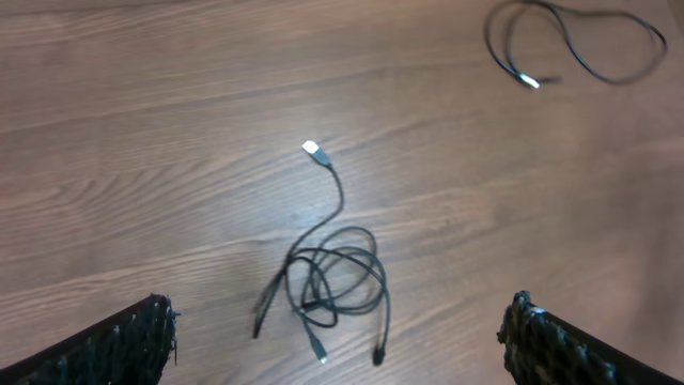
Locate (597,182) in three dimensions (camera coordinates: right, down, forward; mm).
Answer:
(445, -18, 601)

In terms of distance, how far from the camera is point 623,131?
0.634 m

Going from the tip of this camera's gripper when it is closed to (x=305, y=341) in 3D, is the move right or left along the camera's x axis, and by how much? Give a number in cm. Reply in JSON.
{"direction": "left", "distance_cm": 5.1}

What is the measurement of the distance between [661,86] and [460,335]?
635mm

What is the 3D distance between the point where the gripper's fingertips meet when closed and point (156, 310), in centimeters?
4.8

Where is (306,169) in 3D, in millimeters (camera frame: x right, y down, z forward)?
(-55, -34, 512)

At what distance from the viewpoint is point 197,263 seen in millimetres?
460

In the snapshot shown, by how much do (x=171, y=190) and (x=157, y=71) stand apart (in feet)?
0.588

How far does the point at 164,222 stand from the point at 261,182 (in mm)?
139

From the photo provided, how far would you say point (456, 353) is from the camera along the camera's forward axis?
1.640ft

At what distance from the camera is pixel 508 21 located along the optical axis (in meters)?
0.635

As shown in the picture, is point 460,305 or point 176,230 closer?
point 176,230

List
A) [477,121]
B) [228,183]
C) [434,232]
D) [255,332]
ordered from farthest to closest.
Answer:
[477,121]
[434,232]
[228,183]
[255,332]

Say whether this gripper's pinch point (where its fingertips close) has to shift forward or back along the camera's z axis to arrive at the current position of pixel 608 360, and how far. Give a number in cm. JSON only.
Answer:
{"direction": "back", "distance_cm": 3.2}

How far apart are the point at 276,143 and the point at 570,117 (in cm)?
52.0

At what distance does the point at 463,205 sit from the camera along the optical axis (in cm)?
54.6

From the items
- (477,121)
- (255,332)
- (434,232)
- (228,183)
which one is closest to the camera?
(255,332)

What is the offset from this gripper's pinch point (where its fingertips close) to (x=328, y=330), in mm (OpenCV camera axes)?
(-19, 155, 379)

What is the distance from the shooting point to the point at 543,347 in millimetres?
81

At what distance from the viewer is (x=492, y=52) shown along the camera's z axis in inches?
24.16

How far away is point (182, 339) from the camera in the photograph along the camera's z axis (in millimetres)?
439

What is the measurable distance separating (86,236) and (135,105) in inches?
7.42

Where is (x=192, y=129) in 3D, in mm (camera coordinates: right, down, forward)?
(-214, -90, 493)

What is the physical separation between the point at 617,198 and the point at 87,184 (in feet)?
2.729

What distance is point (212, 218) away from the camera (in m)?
0.474

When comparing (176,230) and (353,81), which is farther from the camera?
(353,81)

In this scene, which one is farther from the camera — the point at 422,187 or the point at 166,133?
the point at 422,187
